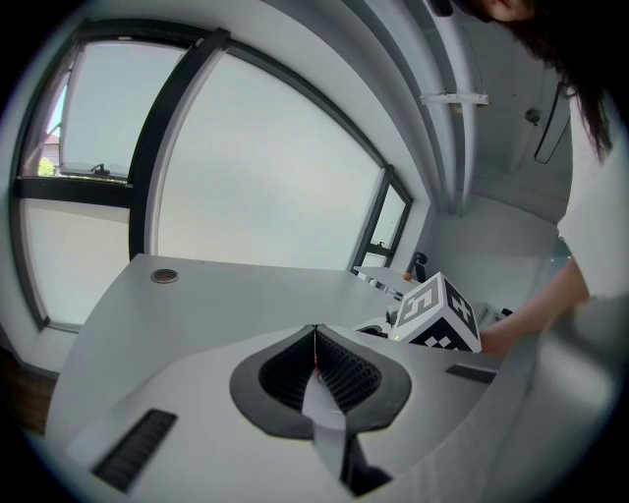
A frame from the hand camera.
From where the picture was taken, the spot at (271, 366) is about 62mm away.
